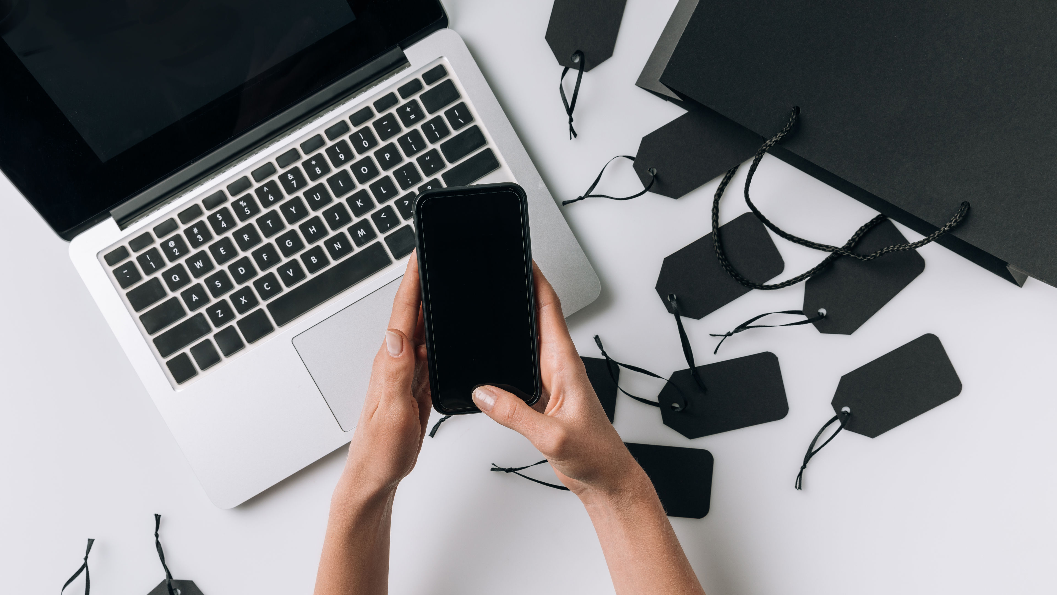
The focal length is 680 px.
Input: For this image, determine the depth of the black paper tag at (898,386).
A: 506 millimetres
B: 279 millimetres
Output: A
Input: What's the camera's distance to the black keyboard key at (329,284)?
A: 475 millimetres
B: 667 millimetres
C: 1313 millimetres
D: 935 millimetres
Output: A
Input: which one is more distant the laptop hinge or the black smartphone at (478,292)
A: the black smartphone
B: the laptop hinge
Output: B
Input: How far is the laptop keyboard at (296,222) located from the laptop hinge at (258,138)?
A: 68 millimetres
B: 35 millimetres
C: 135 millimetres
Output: A
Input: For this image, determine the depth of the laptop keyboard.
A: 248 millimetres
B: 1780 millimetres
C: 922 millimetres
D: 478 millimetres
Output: D
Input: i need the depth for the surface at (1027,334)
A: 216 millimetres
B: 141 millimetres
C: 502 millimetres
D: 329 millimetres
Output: C
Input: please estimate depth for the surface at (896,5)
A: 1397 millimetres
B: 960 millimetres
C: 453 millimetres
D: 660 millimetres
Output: C
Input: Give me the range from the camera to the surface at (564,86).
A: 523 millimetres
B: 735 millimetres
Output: A
